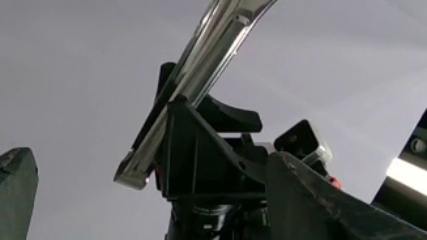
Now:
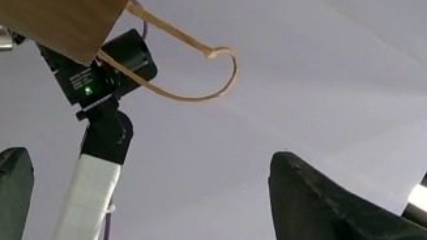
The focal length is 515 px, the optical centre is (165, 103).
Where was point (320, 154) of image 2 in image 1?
[313, 107]
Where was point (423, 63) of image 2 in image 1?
[415, 16]
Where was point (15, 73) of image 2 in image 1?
[2, 21]
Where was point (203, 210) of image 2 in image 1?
hidden
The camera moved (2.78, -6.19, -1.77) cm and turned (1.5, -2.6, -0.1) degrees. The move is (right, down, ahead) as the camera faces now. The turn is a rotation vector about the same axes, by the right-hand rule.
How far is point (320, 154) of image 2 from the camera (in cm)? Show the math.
Match in image 1: (313, 107)
Lens distortion: small
Without the rotation = (313, 107) rotated by (-1.5, 2.6, 0.1) degrees = (339, 121)
Parallax in y = 121 - 154 = -33 px
Pixels from centre = 121 - 103 = 18 px
Depth = (focal length * move down - pixels from centre * move ahead) / parallax = (515 * (-6.19) - 18 * (-1.77)) / (-33) = (-3187.85 - (-31.86)) / (-33) = -3155.99 / (-33) = 95.6 cm
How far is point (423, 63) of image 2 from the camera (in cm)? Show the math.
Match in image 1: (415, 16)
Lens distortion: small
Without the rotation = (415, 16) rotated by (-1.5, 2.6, 0.1) degrees = (444, 28)
Parallax in y = 28 - 63 = -35 px
Pixels from centre = 28 - 103 = -75 px
Depth = (focal length * move down - pixels from centre * move ahead) / parallax = (515 * (-6.19) - (-75) * (-1.77)) / (-35) = (-3187.85 - 132.75) / (-35) = -3320.6 / (-35) = 94.9 cm
